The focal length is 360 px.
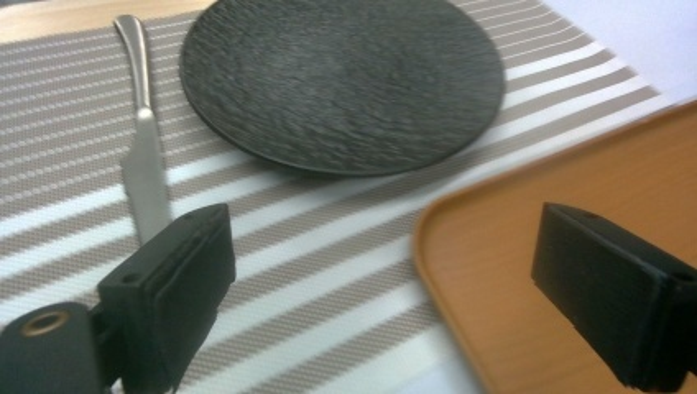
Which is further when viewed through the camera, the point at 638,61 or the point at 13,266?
the point at 638,61

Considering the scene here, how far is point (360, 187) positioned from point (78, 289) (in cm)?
14.1

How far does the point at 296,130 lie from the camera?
20.3 centimetres

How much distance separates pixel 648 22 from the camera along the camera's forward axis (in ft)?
1.08

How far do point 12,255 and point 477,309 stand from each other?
0.706 ft

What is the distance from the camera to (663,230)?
19.8 cm

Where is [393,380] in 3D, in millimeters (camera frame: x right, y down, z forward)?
(19, 76, 149)

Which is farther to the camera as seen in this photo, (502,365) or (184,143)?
(184,143)

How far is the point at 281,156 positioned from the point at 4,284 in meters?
0.13

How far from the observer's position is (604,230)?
0.08m

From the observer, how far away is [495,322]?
0.16 m

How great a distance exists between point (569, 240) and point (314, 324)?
110 mm

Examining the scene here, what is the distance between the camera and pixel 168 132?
213 mm

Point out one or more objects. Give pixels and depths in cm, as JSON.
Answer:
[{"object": "wooden tray", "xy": [490, 245], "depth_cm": 18.4}, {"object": "single knife", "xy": [140, 155], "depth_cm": 20.1}]

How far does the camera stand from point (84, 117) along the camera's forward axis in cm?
21.5

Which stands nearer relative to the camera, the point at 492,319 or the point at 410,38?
the point at 492,319

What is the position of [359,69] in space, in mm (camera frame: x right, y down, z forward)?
(7, -87, 243)

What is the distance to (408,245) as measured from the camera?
0.18m
